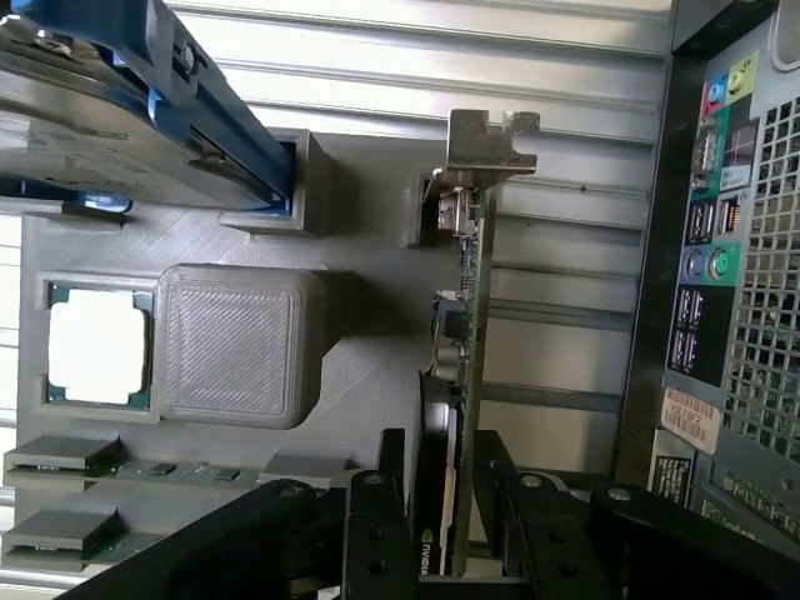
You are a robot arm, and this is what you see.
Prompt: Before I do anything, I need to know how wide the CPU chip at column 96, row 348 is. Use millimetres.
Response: 43 mm

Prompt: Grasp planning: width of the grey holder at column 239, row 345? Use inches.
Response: 1.2 in

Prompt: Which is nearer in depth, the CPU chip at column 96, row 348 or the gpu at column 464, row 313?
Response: The gpu

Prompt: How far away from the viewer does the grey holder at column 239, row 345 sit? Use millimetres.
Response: 84 mm

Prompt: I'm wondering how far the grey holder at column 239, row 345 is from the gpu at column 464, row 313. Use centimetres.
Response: 8.5 cm

